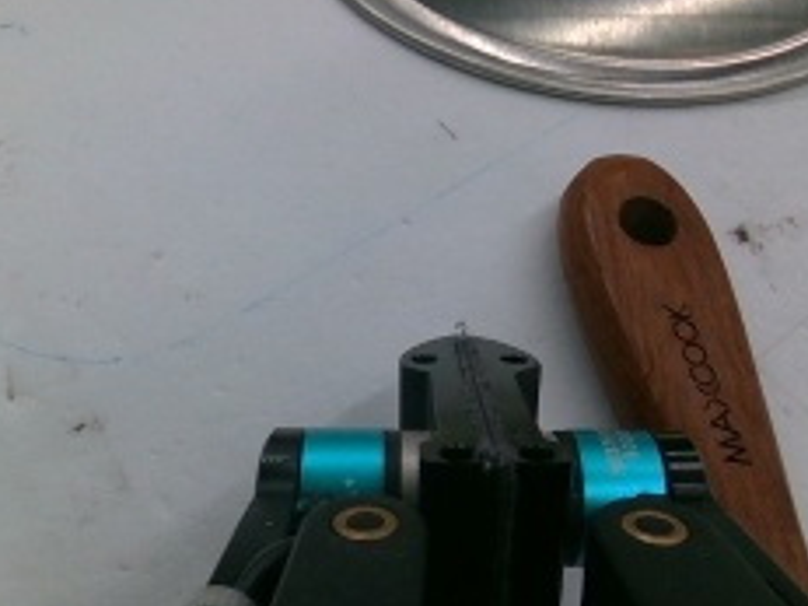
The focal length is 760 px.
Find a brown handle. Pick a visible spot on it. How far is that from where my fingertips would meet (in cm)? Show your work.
Where the fingertips would meet: pixel (453, 417), depth ~ 11.4 cm
Brown handle: pixel (641, 264), depth ~ 11.9 cm
Ahead = object depth - fingertip depth = 11.9 - 11.4 = 0.5 cm
Right of the fingertips ~ 3.0 cm
Down from the fingertips ~ -2.4 cm
Straight-line distance = sqrt(ahead**2 + right**2 + down**2) = sqrt(0.5**2 + 3.0**2 + (-2.4)**2) = 3.9 cm
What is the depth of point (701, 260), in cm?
12.1
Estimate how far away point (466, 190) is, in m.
0.139
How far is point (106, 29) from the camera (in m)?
0.161
